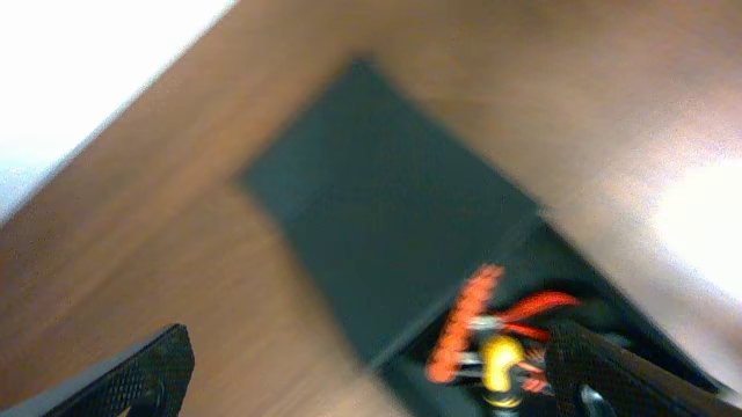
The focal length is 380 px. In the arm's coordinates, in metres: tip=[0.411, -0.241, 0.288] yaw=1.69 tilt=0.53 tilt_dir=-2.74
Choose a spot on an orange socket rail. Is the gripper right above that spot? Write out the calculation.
Orange socket rail: at (442, 368)
Where the gripper would land: (413, 264)
Offset right in the picture ≈ 0.026 m
Offset up in the picture ≈ -0.104 m
Picture right, in the arm's axes = (cos(yaw), sin(yaw)) = (cos(1.69), sin(1.69)) = (-0.119, 0.993)
Picture up, in the arm's axes = (-sin(yaw), cos(yaw)) = (-0.993, -0.119)
Move = offset right × picture right + offset up × picture up = 0.026 × (-0.119, 0.993) + (-0.104) × (-0.993, -0.119) = (0.100, 0.038) m
Target = tip + move = (0.411, -0.241) + (0.100, 0.038) = (0.511, -0.203) m
Length of the move = √(0.100² + 0.038²) = 0.107 m
Lined up (within 0.02 m)? 0.107 ≥ 0.02, so no
